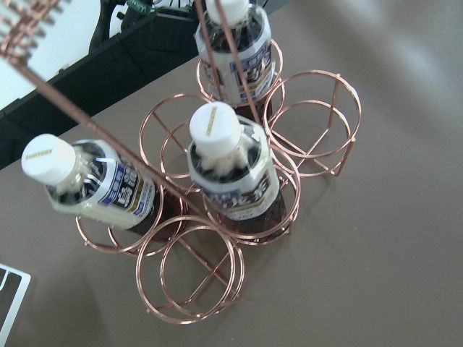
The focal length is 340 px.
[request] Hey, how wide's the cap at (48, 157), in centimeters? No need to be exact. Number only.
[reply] 4
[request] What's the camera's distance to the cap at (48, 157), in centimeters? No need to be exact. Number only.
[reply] 25
